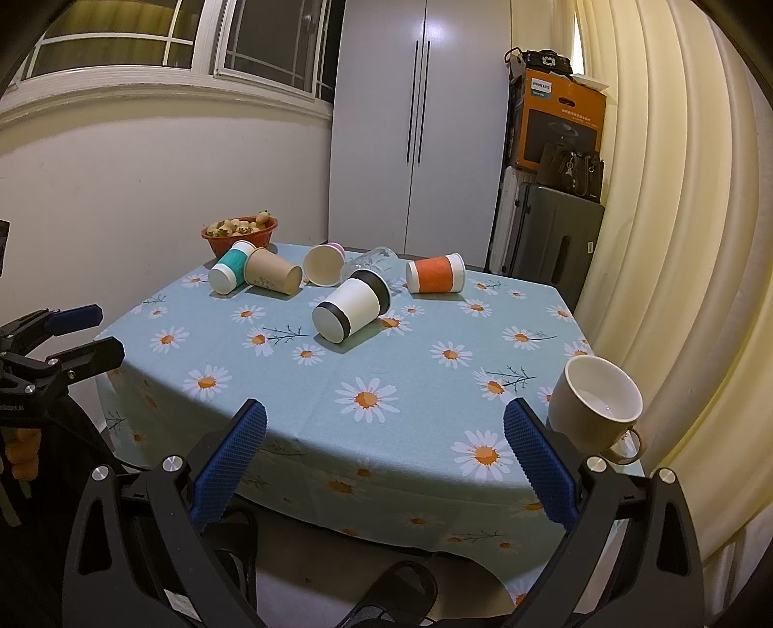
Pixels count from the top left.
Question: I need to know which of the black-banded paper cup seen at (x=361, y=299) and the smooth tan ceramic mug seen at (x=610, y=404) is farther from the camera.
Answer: The black-banded paper cup.

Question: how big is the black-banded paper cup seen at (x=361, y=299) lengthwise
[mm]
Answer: 108 mm.

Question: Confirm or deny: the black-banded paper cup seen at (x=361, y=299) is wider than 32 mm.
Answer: Yes.

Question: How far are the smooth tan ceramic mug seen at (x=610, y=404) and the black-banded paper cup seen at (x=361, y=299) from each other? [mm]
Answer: 327 mm.

